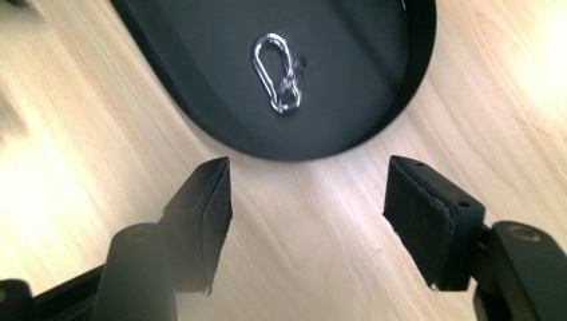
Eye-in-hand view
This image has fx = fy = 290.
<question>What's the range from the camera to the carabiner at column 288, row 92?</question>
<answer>7.1 in</answer>
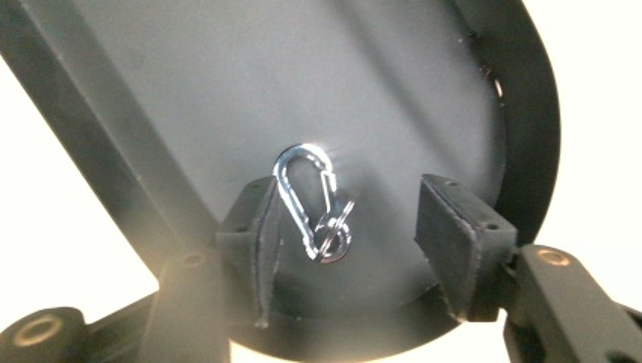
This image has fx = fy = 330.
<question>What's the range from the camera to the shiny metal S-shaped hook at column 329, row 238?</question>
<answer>5.5 in</answer>
